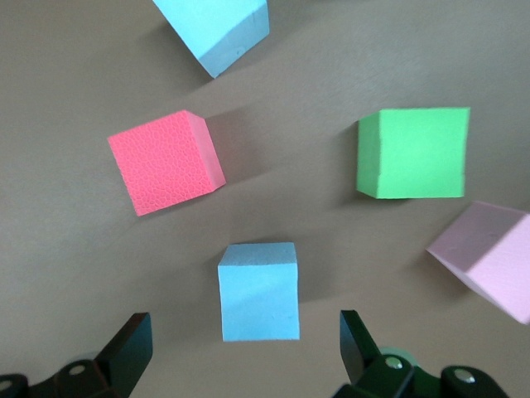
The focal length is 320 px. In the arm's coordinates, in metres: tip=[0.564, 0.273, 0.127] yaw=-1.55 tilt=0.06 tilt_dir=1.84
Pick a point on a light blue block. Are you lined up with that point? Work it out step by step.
Light blue block: pixel (259, 291)
Going straight down, the gripper lands at: (257, 268)
Gap right in the picture ~ 0.001 m
Gap up in the picture ~ -0.017 m
Picture right, in the arm's axes = (cos(yaw), sin(yaw)) = (cos(-1.55), sin(-1.55)) = (0.021, -1.000)
Picture up, in the arm's axes = (-sin(yaw), cos(yaw)) = (1.000, 0.021)
Move = gap right * picture right + gap up * picture up = 0.001 * (0.021, -1.000) + (-0.017) * (1.000, 0.021) = (-0.017, -0.001) m
Goal = tip + move = (0.564, 0.273) + (-0.017, -0.001) = (0.547, 0.272) m
Length of the move = sqrt((-0.017)**2 + (-0.001)**2) = 0.017 m
Lined up (within 0.02 m)? 0.017 < 0.02, so yes
